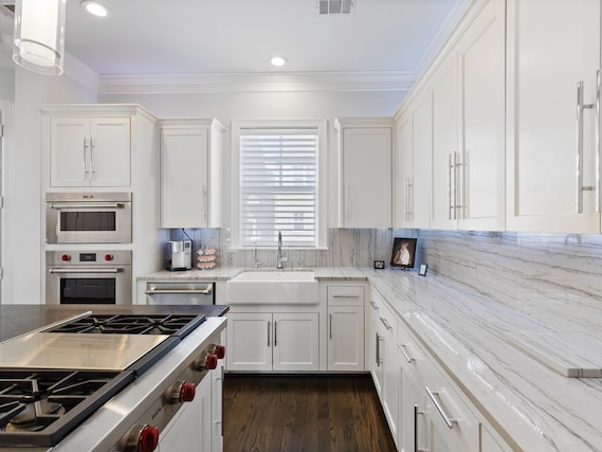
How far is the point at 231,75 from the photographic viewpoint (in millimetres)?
3454

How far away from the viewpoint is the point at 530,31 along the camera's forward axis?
1196mm

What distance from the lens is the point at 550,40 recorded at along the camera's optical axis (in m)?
1.09

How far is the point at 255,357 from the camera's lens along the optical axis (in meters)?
2.90

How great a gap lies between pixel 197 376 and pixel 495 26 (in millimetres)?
1792

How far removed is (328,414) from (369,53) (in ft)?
9.51

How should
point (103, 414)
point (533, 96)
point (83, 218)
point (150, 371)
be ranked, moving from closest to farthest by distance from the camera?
point (103, 414) < point (150, 371) < point (533, 96) < point (83, 218)

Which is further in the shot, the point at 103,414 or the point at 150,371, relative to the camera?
the point at 150,371

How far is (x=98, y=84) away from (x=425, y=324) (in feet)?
12.4

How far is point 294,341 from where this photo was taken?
2904 millimetres

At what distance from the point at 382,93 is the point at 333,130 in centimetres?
60

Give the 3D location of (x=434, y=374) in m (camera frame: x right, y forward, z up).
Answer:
(0.48, 1.24, -0.53)

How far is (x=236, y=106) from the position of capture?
11.6 ft

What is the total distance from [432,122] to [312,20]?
3.83 ft

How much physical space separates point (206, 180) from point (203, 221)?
14.9 inches

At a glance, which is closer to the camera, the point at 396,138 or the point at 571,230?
the point at 571,230

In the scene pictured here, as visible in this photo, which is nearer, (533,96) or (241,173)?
(533,96)

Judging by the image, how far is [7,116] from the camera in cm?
296

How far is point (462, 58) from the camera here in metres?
1.73

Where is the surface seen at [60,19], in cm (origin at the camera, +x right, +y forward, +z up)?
(-83, 123, 71)

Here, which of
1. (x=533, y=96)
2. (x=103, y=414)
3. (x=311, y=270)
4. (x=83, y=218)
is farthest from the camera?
(x=311, y=270)

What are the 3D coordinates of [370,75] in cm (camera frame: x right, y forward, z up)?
(68, 339, 146)

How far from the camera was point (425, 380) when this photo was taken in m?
1.34
